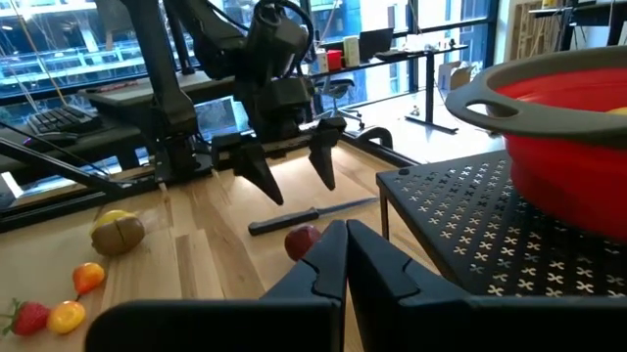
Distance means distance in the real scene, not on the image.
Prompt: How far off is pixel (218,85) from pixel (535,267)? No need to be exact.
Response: Approx. 106 centimetres

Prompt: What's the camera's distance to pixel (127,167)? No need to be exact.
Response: Approx. 92 centimetres

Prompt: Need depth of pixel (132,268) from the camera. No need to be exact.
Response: Approx. 43 centimetres

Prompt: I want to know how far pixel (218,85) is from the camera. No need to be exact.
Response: Approx. 106 centimetres

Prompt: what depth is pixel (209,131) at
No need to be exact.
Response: Approx. 346 centimetres

